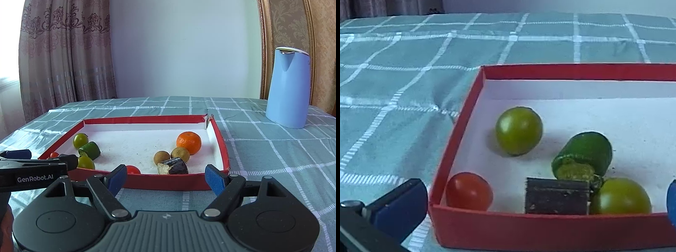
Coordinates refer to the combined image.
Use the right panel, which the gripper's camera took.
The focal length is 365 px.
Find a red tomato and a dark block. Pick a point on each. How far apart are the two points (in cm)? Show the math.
Red tomato: at (469, 191), depth ≈ 19.6 cm
Dark block: at (557, 203), depth ≈ 17.6 cm
Offset in the image plane ≈ 4.9 cm
Depth offset = 19.6 - 17.6 = 2.0 cm
Total distance = √(offset in the image plane² + depth offset²) = √(4.9² + 2.0²) = 5.3 cm
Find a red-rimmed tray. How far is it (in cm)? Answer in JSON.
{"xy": [548, 231], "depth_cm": 17.1}
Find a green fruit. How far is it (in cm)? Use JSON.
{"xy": [518, 131], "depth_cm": 25.2}
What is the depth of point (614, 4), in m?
1.151
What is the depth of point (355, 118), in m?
0.307
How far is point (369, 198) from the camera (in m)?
0.214
